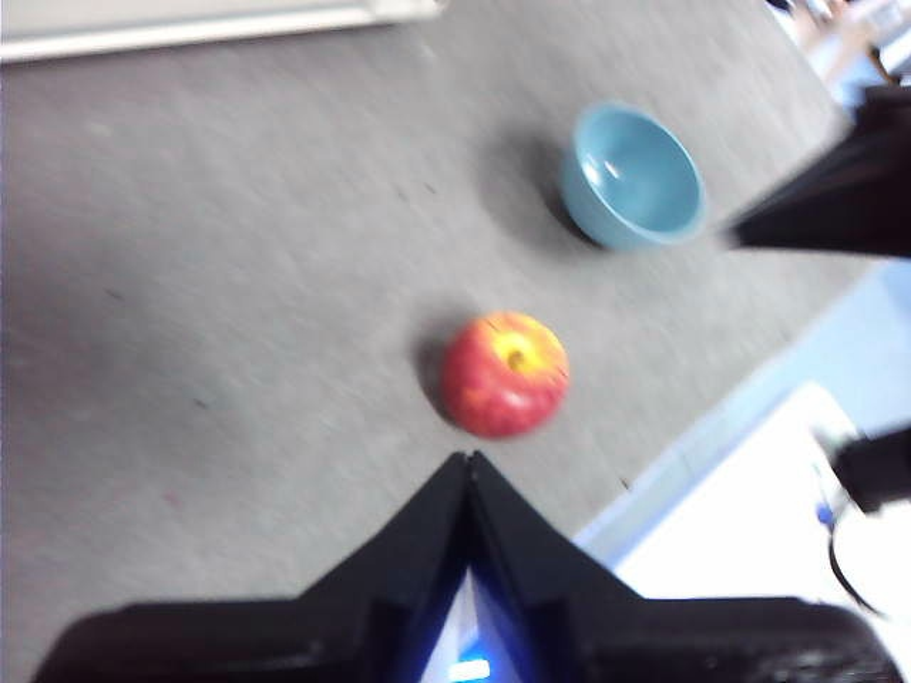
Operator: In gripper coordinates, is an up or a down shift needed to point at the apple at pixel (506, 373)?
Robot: down
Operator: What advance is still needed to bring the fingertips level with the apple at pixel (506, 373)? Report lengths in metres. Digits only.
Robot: 0.237
